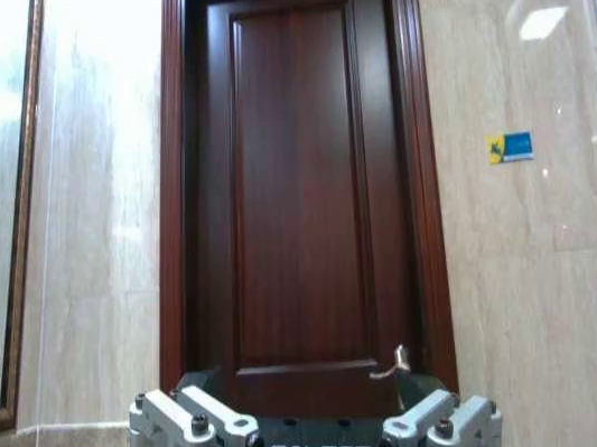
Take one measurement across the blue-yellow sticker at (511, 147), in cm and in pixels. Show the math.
Actual span ~ 11.9 cm
Edges: (488, 150), (531, 145)
Apparent span = sqrt((531 - 488)**2 + (150 - 145)**2) = 43 px
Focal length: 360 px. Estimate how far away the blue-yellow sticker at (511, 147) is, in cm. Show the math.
Depth = focal length * actual span / apparent span = 360 * 11.9 / 43 = 99.6 cm
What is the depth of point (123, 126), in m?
1.190
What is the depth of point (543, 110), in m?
1.054
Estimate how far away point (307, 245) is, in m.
1.168
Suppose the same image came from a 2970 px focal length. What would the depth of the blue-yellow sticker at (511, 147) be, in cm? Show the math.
Depth = focal length * actual span / apparent span = 2970 * 11.9 / 43 = 821.9 cm
